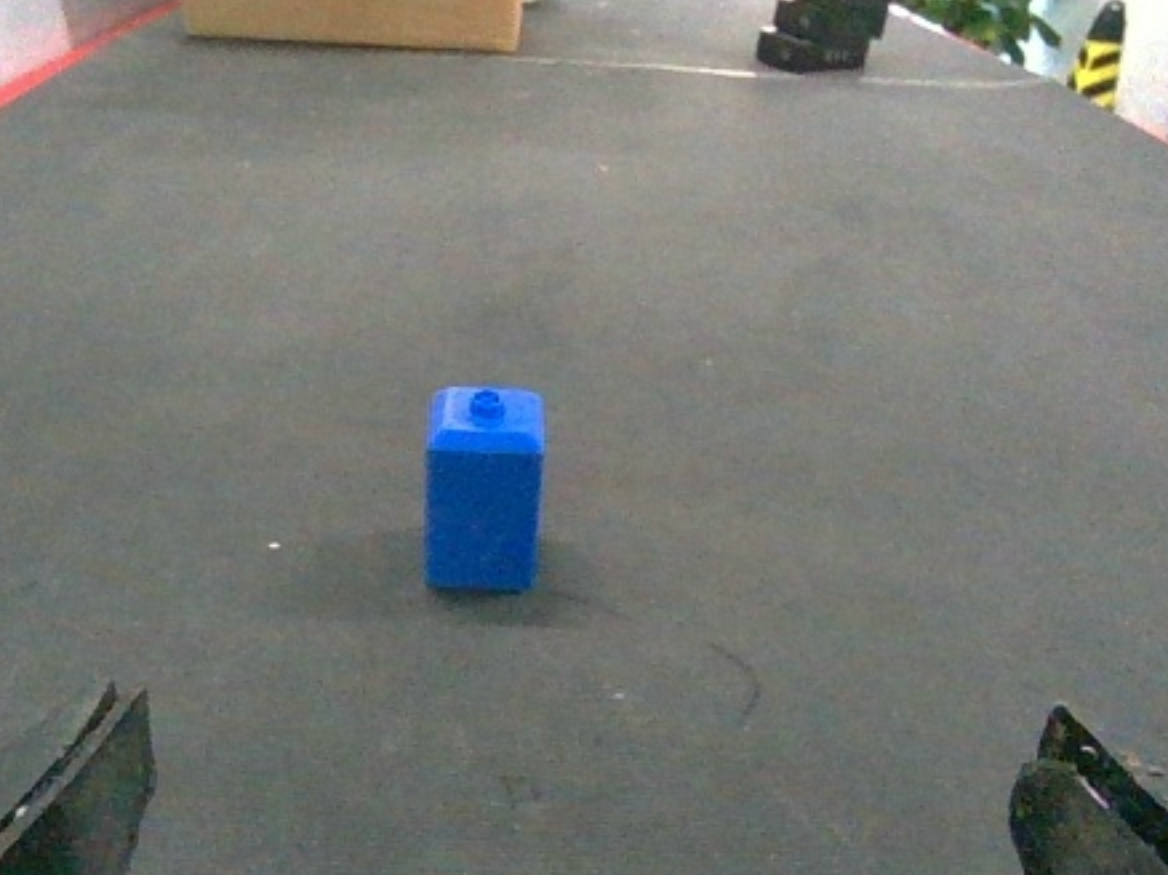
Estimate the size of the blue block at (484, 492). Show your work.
True span ≈ 8.2 cm
Edges: (482, 587), (487, 390)
Span in pixels = √((487 − 482)² + (587 − 390)²) = 197 px
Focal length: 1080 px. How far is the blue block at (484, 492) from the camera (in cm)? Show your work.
Depth = focal length × true span / span in pixels = 1080 × 8.2 / 197 = 45.0 cm
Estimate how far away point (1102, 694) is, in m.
0.414
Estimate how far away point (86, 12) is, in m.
1.490
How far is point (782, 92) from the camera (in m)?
1.371
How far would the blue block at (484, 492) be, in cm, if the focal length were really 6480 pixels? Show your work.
Depth = focal length × true span / span in pixels = 6480 × 8.2 / 197 = 269.7 cm
